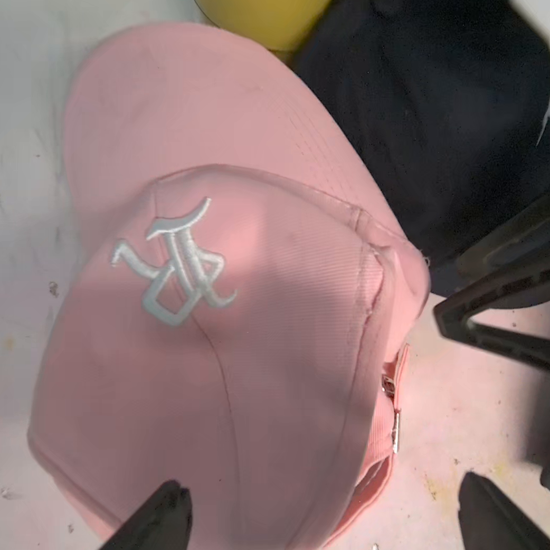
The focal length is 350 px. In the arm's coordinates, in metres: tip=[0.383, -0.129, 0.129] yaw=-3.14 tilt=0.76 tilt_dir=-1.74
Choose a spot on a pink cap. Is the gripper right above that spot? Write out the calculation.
Pink cap: pixel (242, 309)
Going straight down, the gripper lands at: (290, 434)
Offset right in the picture ~ -0.027 m
Offset up in the picture ~ 0.052 m
Picture right, in the arm's axes = (cos(yaw), sin(yaw)) = (cos(-3.14), sin(-3.14)) = (-1.000, -0.002)
Picture up, in the arm's axes = (-sin(yaw), cos(yaw)) = (0.002, -1.000)
Move = offset right * picture right + offset up * picture up = -0.027 * (-1.000, -0.002) + 0.052 * (0.002, -1.000) = (0.027, -0.052) m
New position = tip + move = (0.383, -0.129) + (0.027, -0.052) = (0.410, -0.181) m
Length of the move = sqrt(0.027**2 + (-0.052)**2) = 0.059 m
Lined up (within 0.02 m)? 0.059 >= 0.02, so no
